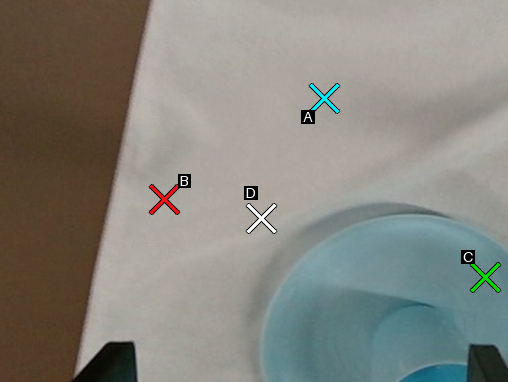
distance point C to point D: 15.1 centimeters
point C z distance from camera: 35.5 centimeters
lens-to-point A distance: 33.6 centimeters
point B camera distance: 36.2 centimeters
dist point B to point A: 11.7 centimeters
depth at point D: 36.0 centimeters
